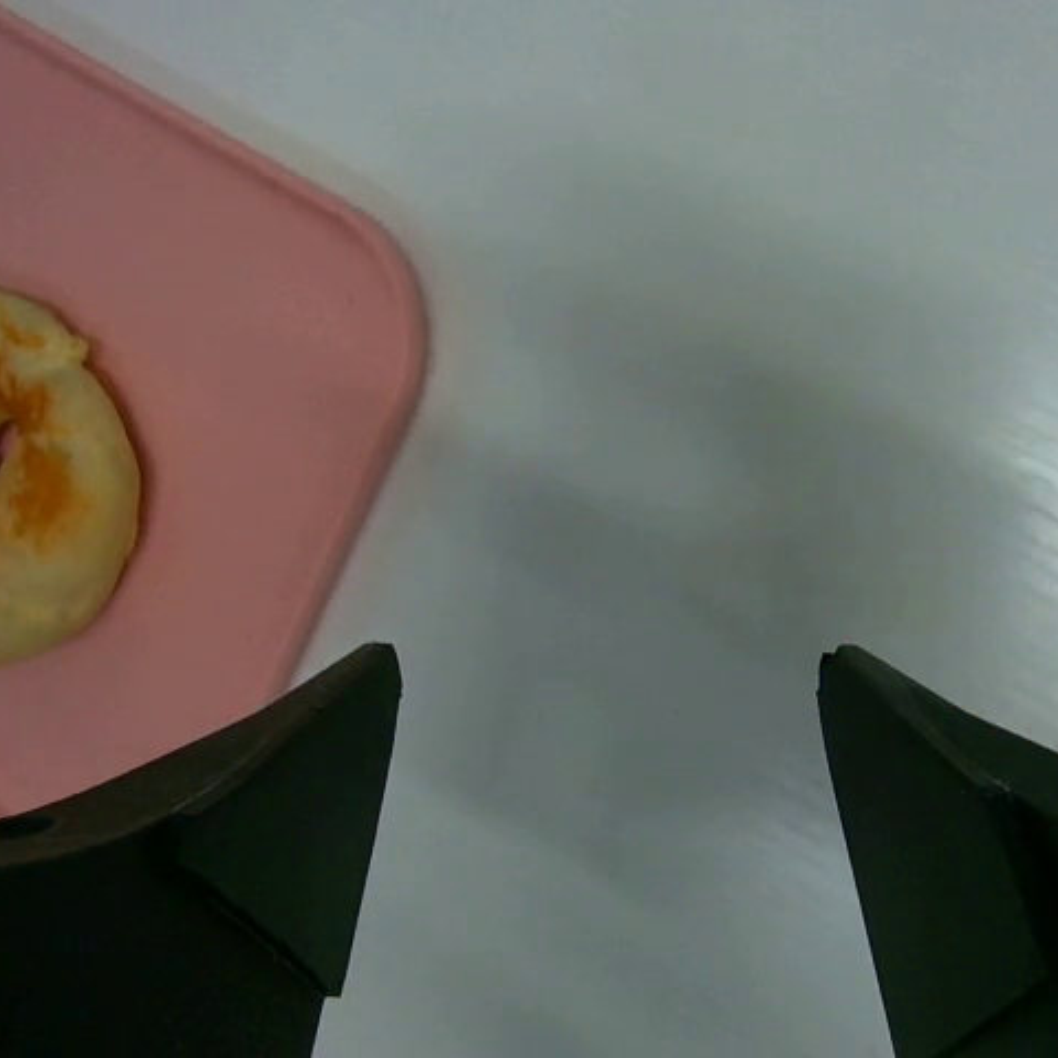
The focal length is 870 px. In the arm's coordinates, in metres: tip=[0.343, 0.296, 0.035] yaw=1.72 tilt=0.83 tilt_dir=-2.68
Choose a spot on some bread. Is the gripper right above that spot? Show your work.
Bread: pixel (3, 494)
Where the gripper would land: (678, 621)
Offset right in the picture ~ -0.162 m
Offset up in the picture ~ 0.029 m
Picture right, in the arm's axes = (cos(yaw), sin(yaw)) = (cos(1.72), sin(1.72)) = (-0.149, 0.989)
Picture up, in the arm's axes = (-sin(yaw), cos(yaw)) = (-0.989, -0.149)
Move = offset right * picture right + offset up * picture up = -0.162 * (-0.149, 0.989) + 0.029 * (-0.989, -0.149) = (-0.005, -0.165) m
New position = tip + move = (0.343, 0.296) + (-0.005, -0.165) = (0.338, 0.131) m
Length of the move = sqrt((-0.005)**2 + (-0.165)**2) = 0.165 m
Lined up (within 0.02 m)? 0.165 >= 0.02, so no
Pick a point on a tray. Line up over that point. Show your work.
Tray: pixel (190, 289)
Where the gripper would land: (678, 621)
Offset right in the picture ~ -0.126 m
Offset up in the picture ~ 0.081 m
Picture right, in the arm's axes = (cos(yaw), sin(yaw)) = (cos(1.72), sin(1.72)) = (-0.149, 0.989)
Picture up, in the arm's axes = (-sin(yaw), cos(yaw)) = (-0.989, -0.149)
Move = offset right * picture right + offset up * picture up = -0.126 * (-0.149, 0.989) + 0.081 * (-0.989, -0.149) = (-0.061, -0.137) m
New position = tip + move = (0.343, 0.296) + (-0.061, -0.137) = (0.282, 0.159) m
Length of the move = sqrt((-0.061)**2 + (-0.137)**2) = 0.150 m
Lined up to begin with (within 0.02 m)? 0.150 >= 0.02, so no
